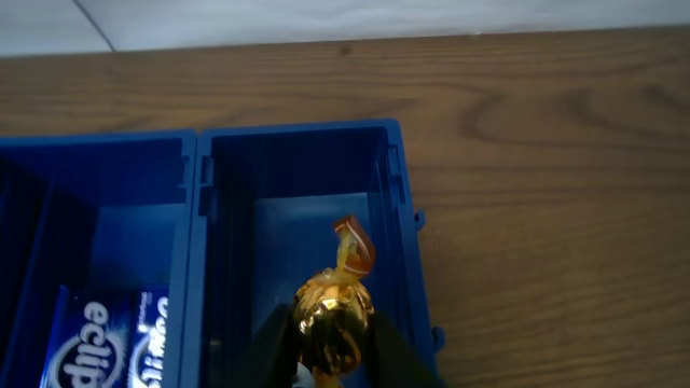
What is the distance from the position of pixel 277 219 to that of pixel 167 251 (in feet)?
0.238

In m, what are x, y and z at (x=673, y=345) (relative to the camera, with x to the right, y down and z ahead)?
(0.211, 0.095, 0.225)

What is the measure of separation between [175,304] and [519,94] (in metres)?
0.293

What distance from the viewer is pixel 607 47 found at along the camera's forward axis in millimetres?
317

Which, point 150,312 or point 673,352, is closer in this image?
point 150,312

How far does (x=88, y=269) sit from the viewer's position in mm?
218

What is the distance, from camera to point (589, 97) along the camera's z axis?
29.6 centimetres

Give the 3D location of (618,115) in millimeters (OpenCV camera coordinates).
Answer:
(228, -68, 291)

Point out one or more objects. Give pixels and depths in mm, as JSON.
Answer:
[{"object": "glossy blue moulded-plastic tray", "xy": [199, 216], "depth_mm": 157}, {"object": "flat dark-blue candy packet", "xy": [102, 334], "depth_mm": 181}]

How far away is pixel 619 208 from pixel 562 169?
48mm

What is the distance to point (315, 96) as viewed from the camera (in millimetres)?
283

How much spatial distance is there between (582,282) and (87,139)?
0.305 metres

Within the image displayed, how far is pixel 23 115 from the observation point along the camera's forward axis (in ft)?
0.868

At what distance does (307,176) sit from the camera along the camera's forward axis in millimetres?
217

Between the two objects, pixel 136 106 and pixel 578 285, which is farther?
pixel 136 106

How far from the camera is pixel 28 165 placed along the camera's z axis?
17.8 centimetres

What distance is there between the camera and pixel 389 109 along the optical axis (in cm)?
28.1

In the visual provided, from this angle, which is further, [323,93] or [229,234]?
[323,93]
